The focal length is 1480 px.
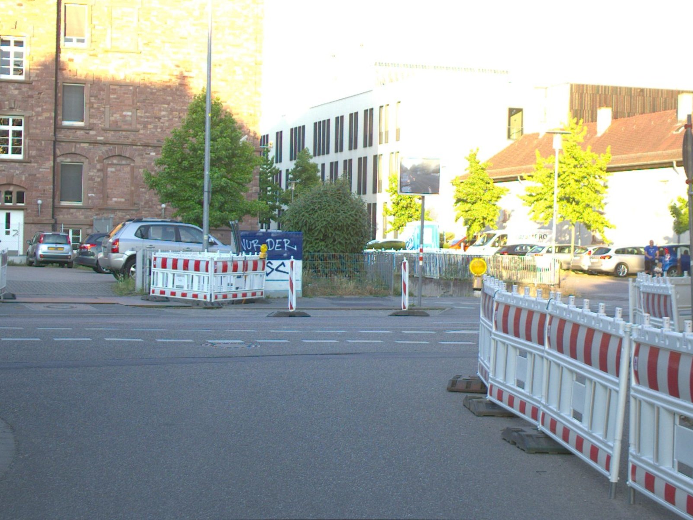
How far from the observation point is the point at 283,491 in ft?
31.3

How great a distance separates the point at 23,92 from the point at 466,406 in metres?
59.1

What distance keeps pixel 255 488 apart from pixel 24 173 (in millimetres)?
62662

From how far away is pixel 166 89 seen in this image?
72948mm

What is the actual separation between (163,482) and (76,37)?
2519 inches

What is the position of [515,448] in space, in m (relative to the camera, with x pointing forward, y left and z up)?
(11.70, -1.33, -1.47)

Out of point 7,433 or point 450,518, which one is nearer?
point 450,518

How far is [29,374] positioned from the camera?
53.6 ft

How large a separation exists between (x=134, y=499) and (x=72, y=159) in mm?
63814

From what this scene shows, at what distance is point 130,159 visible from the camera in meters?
72.5

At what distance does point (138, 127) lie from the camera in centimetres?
7244

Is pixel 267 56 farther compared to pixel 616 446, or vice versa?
pixel 267 56

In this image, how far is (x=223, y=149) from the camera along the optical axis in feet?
214

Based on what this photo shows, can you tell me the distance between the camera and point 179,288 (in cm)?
3409

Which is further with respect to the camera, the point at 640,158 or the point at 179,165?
the point at 640,158

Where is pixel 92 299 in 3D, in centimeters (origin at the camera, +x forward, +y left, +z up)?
(3526, 605, -94)

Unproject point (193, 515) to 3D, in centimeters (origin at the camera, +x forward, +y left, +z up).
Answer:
(868, 89, -149)

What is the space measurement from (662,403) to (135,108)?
65.5 meters

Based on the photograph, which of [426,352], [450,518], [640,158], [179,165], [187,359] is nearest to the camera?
[450,518]

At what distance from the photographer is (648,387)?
29.1ft

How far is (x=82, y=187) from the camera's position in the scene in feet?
237

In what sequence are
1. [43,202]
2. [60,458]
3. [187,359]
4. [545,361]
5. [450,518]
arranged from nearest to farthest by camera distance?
1. [450,518]
2. [60,458]
3. [545,361]
4. [187,359]
5. [43,202]

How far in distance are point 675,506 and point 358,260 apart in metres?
31.4
